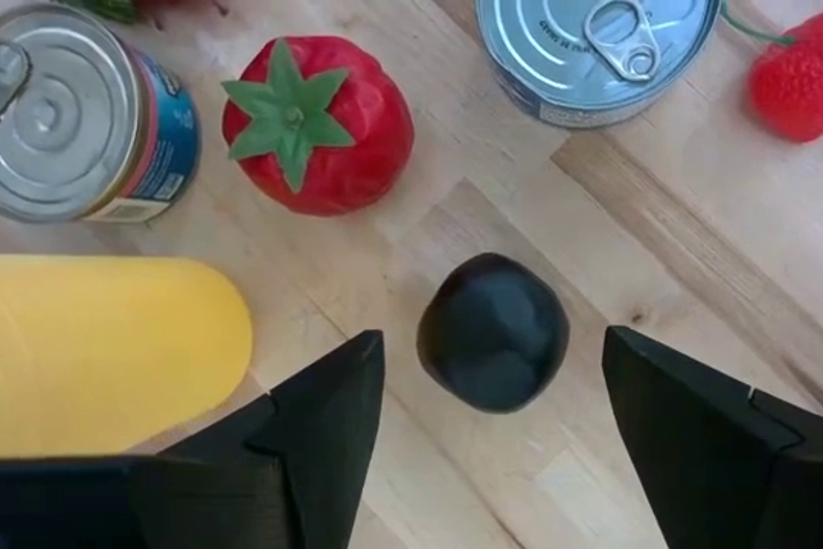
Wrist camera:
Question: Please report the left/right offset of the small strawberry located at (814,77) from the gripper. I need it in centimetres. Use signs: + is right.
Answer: 11.1

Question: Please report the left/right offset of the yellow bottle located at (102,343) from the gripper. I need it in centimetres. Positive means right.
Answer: -11.4

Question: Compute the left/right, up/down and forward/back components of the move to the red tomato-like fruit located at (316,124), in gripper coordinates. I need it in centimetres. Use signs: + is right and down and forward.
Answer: -5.6, -4.4, 7.1

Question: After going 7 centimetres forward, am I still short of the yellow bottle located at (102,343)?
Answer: no

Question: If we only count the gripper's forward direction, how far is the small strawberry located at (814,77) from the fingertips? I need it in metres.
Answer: 0.085

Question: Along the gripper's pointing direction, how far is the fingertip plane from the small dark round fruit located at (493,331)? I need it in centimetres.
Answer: 4.9

